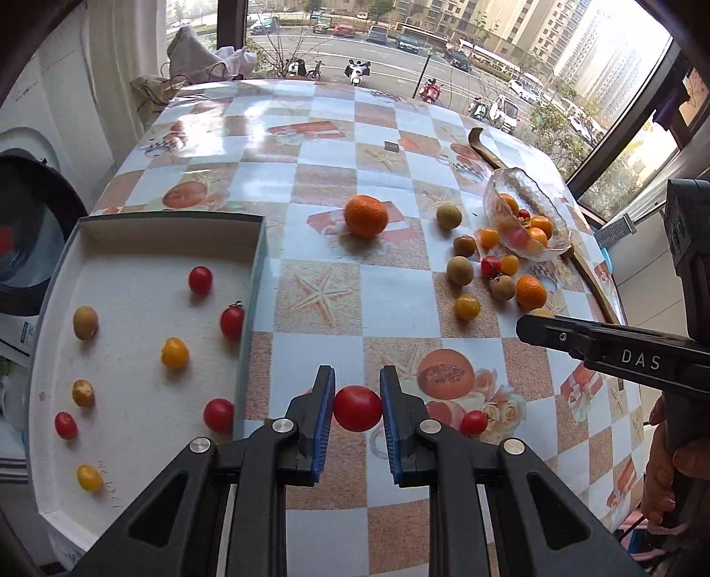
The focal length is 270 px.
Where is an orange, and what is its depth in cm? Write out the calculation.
Location: (366, 215)
Endpoints: (344, 216), (388, 216)
Size in pixels = 388 - 344 = 44 px
Real size ≈ 3.7 cm
Distance = focal length * real size / size in pixels = 270 * 3.7 / 44 = 22.7 cm
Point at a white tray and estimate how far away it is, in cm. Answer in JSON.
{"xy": [156, 401], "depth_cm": 14.6}
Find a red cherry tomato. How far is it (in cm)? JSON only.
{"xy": [356, 405], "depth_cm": 10.5}
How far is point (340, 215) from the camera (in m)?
0.251
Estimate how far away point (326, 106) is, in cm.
34.2
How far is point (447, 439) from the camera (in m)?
0.070
